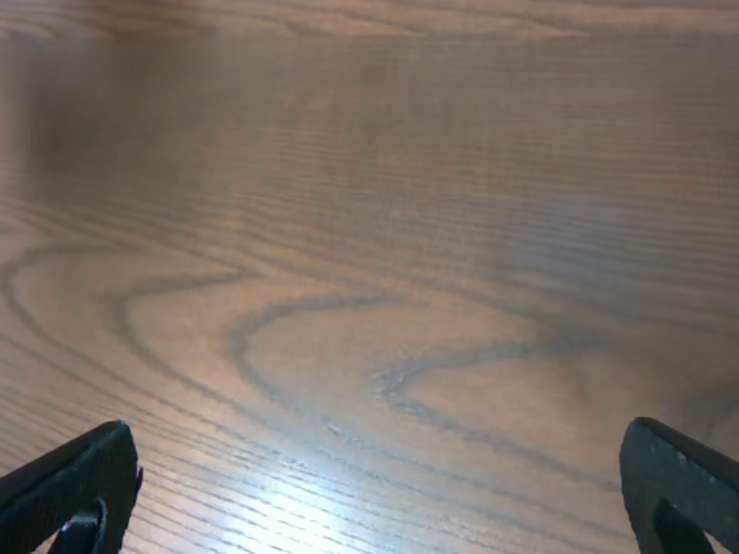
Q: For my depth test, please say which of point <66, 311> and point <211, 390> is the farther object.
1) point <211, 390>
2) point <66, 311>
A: 2
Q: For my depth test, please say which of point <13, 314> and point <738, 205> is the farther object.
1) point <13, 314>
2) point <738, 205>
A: 1
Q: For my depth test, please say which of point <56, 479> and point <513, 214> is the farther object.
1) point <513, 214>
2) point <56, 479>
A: 1
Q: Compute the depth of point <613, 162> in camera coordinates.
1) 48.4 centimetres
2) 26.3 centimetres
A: 2
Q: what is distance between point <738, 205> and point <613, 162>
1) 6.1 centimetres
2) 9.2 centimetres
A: 1
